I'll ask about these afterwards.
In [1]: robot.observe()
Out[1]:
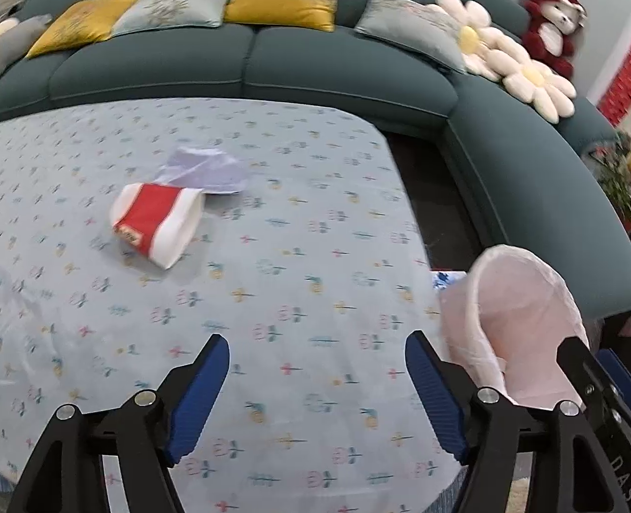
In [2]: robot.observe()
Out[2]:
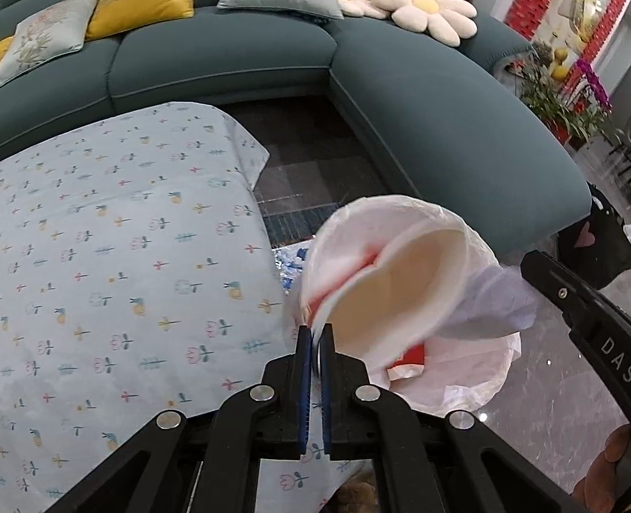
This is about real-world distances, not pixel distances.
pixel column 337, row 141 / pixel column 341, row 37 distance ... 40.8 centimetres.
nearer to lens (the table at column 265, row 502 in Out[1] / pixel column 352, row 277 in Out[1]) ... The table at column 265, row 502 in Out[1].
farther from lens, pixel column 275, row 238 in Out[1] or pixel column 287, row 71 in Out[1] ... Pixel column 287, row 71 in Out[1].
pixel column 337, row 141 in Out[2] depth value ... 111.3 centimetres.
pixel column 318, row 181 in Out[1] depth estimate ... 38.2 centimetres.
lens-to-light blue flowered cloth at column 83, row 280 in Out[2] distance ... 25.3 centimetres.
